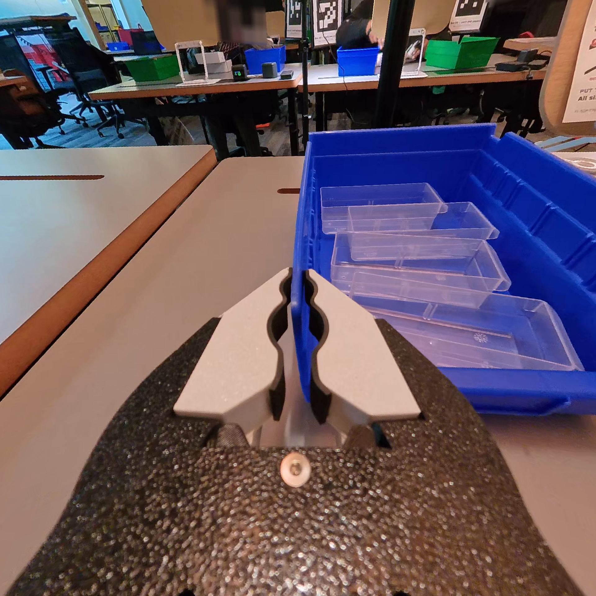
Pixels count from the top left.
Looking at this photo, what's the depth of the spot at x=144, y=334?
The spot at x=144, y=334 sits about 236 mm away.
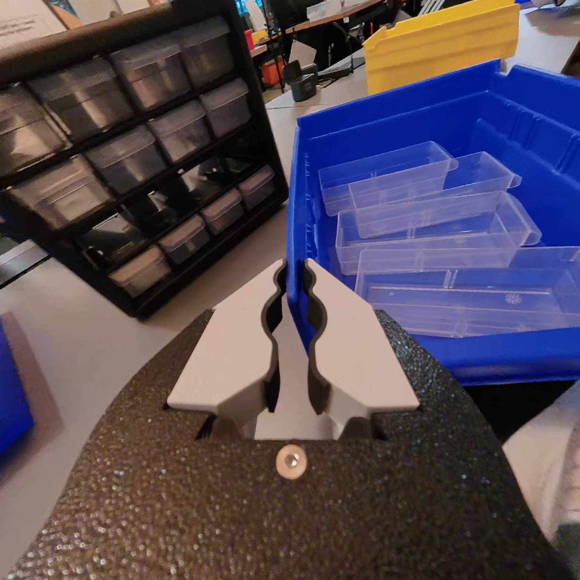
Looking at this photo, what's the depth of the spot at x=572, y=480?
The spot at x=572, y=480 sits about 113 mm away.
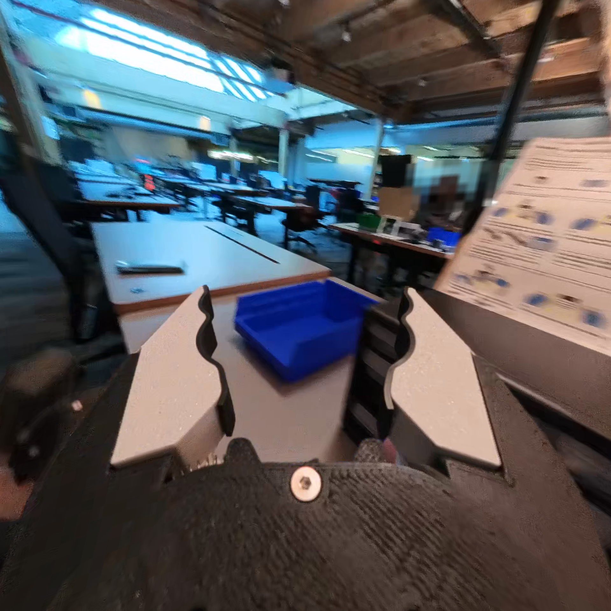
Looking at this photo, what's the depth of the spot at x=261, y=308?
The spot at x=261, y=308 sits about 616 mm away.
